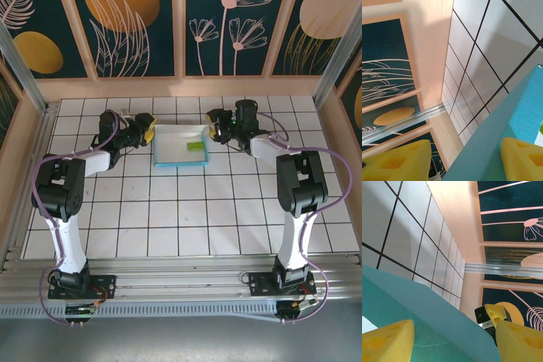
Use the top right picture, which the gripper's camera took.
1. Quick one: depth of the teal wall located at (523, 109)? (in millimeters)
Looks like 115 mm.
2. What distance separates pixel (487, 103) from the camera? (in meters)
0.326 m, roughly.
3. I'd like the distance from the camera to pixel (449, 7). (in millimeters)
Approximately 313 mm.
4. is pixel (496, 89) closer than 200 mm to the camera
Nope
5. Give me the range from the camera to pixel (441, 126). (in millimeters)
The camera is 808 mm from pixel (441, 126).
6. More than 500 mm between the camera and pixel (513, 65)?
Nope
